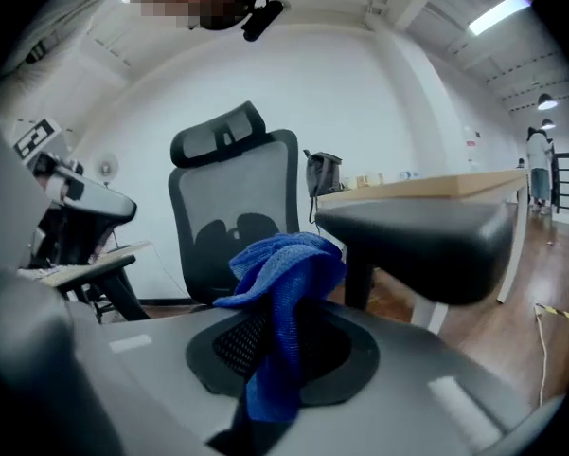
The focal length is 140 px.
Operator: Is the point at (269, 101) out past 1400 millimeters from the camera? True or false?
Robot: false
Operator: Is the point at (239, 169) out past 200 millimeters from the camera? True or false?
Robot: true
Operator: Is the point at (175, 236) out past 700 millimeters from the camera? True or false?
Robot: true
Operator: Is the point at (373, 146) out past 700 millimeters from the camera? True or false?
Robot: true
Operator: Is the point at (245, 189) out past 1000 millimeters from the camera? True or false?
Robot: false
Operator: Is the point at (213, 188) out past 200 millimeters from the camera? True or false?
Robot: true
